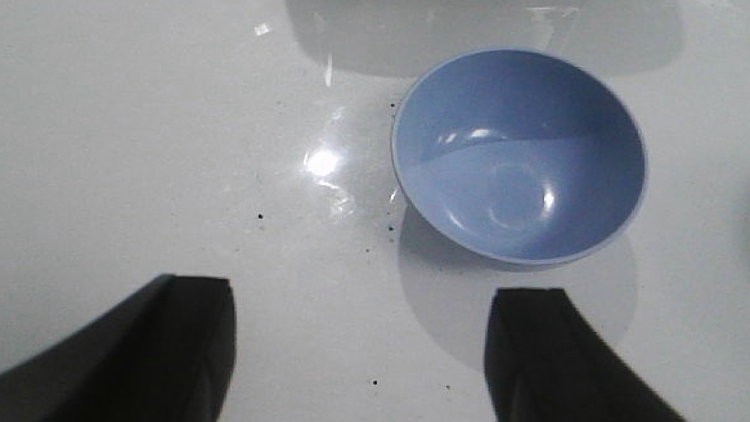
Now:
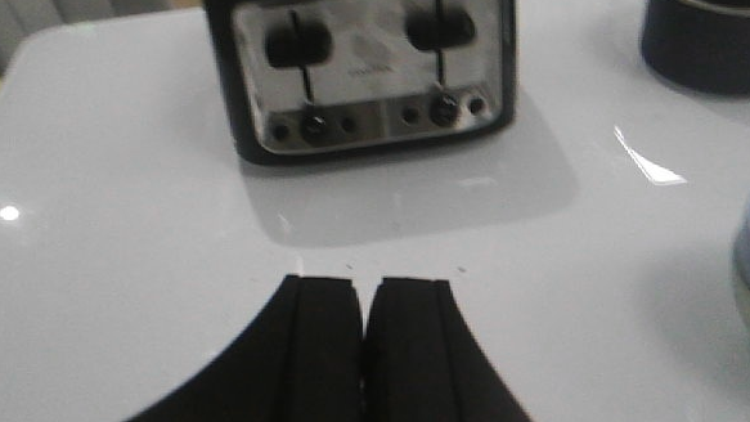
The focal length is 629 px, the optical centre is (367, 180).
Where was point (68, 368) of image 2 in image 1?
[67, 176]
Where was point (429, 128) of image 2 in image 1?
out of view
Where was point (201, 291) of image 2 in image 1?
[219, 107]
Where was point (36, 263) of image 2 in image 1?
[29, 35]
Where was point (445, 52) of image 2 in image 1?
out of view
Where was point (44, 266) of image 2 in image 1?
[38, 42]
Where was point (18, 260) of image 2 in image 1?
[8, 28]
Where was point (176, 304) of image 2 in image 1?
[191, 118]
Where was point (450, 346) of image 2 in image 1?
on the gripper
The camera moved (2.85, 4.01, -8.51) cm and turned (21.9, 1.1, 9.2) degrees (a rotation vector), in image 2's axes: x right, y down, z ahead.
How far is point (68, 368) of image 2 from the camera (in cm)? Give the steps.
In image 1: (67, 176)
Lens distortion: small
With the camera's turn undone = (67, 176) rotated by (-21.9, -1.1, -9.2) degrees = (48, 485)
Disparity in y = 485 - 368 = 117 px
Pixels from centre = 485 - 180 = 305 px
Depth = (focal length · move down - pixels from centre · move ahead) / disparity = (629 · 4.01 - 305 · (-8.51)) / 117 = (2522.29 - (-2595.55)) / 117 = 5117.84 / 117 = 43.7 cm
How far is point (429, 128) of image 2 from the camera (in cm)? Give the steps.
In image 1: out of view, so can't triangulate
Depth ≈ 55.9 cm
